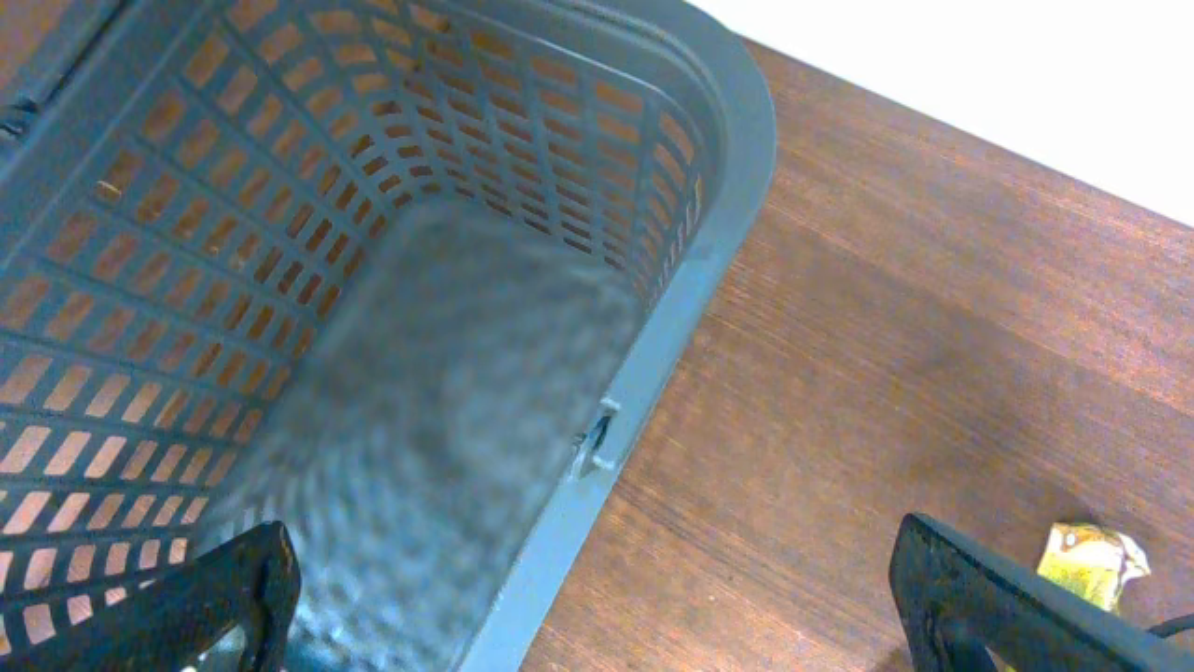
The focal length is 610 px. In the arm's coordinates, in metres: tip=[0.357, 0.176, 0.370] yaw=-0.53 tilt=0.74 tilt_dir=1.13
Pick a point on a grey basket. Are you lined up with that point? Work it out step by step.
Grey basket: pixel (487, 161)
Spot straight below the gripper: (636, 519)
Gap right in the image: about -0.099 m
Gap up in the image: about 0.238 m
Image right, in the arm's axes = (cos(yaw), sin(yaw)) = (cos(-0.53), sin(-0.53)) = (0.863, -0.506)
Image up, in the arm's axes = (-sin(yaw), cos(yaw)) = (0.506, 0.863)
Move = gap right * image right + gap up * image up = -0.099 * (0.863, -0.506) + 0.238 * (0.506, 0.863) = (0.035, 0.255) m
Target = tip + move = (0.357, 0.176) + (0.035, 0.255) = (0.392, 0.431) m
Distance to move = sqrt(0.035^2 + 0.255^2) = 0.257 m
Lined up (within 0.02 m)? 0.257 >= 0.02, so no
